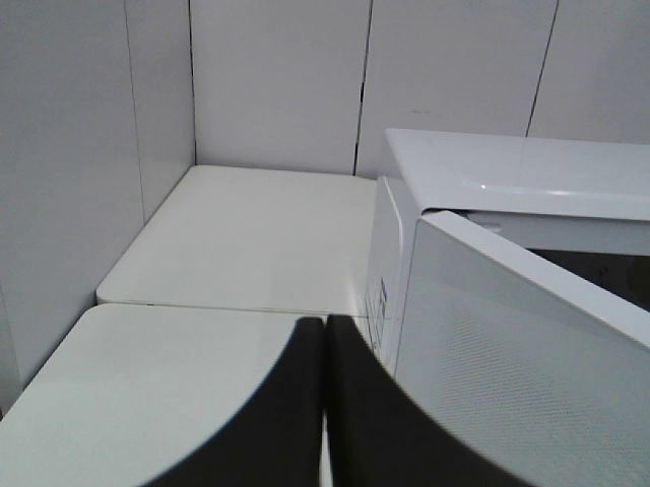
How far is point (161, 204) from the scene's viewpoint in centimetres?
97.6

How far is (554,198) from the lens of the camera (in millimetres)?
420

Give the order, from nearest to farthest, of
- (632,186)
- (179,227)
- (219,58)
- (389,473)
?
(389,473)
(632,186)
(179,227)
(219,58)

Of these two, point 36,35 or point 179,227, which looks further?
point 179,227

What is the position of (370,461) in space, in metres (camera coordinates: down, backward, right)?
(0.030, -0.064, 0.006)

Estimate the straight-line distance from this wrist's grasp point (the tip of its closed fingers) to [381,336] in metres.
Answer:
0.44

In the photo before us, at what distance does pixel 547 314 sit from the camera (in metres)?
0.29

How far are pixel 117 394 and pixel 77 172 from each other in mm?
272

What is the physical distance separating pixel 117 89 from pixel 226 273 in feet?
1.01

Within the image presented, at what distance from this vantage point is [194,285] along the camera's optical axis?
2.383 ft

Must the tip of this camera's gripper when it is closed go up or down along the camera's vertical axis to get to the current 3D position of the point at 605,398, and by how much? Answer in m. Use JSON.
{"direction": "down", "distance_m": 0.061}

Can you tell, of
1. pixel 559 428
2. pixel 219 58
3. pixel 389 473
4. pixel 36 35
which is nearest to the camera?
pixel 389 473

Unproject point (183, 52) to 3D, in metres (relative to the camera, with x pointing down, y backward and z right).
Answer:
(-0.347, -1.033, -0.286)

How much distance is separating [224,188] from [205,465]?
104.6 cm

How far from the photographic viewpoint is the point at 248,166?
119.6cm

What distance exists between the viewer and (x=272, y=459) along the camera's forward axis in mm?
64

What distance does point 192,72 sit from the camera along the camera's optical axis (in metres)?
1.11

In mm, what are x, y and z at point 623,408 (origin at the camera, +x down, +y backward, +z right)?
(96, -259, 154)

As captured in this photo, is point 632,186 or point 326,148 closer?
point 632,186

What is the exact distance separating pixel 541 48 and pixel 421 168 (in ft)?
2.49

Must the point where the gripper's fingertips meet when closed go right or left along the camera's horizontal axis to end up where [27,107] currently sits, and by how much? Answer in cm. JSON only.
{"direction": "left", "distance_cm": 29.5}

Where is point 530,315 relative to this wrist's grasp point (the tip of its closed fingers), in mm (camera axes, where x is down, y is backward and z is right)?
(24, -180, 124)

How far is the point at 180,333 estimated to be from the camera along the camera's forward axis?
0.62m

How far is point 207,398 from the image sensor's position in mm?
528

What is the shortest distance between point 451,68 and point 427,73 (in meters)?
0.05

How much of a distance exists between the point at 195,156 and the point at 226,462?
3.852 feet

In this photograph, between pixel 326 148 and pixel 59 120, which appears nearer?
pixel 59 120
